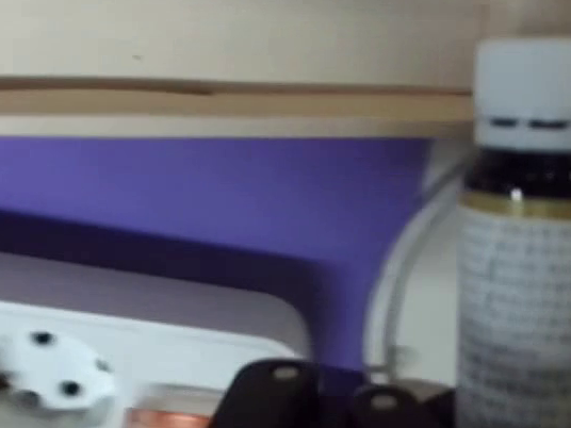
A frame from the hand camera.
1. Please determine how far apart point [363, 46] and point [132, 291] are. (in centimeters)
Around 10.1 centimeters.
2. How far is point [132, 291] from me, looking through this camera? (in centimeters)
The depth is 24.5 centimeters.
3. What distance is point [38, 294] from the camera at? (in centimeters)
Around 23.3 centimeters.
